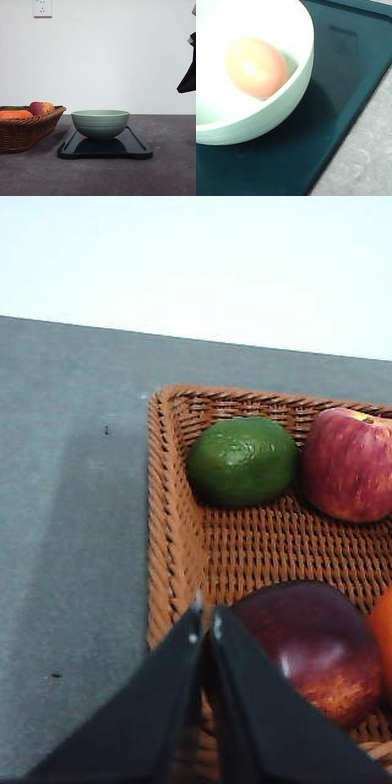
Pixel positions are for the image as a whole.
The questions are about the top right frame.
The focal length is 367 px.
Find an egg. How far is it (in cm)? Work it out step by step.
Position in the image: (258, 67)
Opposite edges: (235, 86), (274, 47)
Size in the image = √((274 − 235)² + (86 − 47)²) = 55 px
Physical size ≈ 4.0 cm
Distance = focal length × physical size ÷ size in the image = 367 × 4.0 ÷ 55 = 26.7 cm
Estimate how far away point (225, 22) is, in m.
0.295
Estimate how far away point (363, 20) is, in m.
0.323
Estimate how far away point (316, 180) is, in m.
0.254
